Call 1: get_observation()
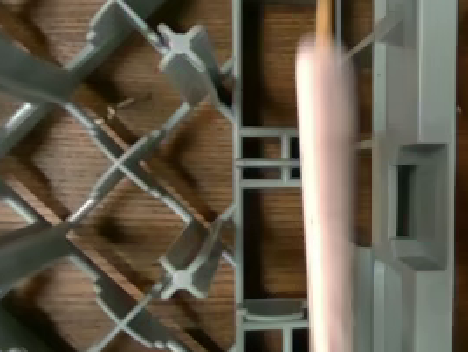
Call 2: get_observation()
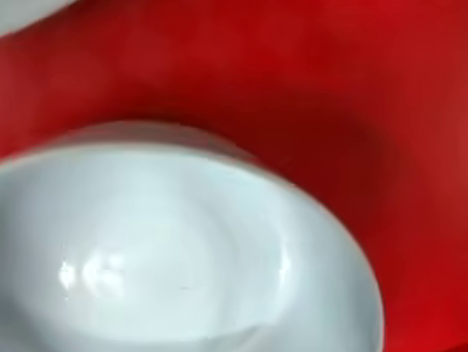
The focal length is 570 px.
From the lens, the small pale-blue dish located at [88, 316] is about 18.4 centimeters away.
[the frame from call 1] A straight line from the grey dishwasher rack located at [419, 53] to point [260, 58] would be 10.5 centimeters long.
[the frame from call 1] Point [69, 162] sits 22.4 centimeters from the camera.
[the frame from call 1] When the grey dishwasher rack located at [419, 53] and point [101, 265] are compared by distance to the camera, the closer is the grey dishwasher rack located at [419, 53].
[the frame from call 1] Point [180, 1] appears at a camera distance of 22.1 centimeters.
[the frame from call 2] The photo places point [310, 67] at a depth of 16.2 centimeters.
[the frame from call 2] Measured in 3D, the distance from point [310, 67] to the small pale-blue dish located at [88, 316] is 10.1 centimeters.
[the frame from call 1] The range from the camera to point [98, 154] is 22.4 centimeters.
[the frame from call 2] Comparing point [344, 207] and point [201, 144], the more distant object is point [344, 207].
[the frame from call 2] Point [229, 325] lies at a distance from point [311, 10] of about 10.4 centimeters.
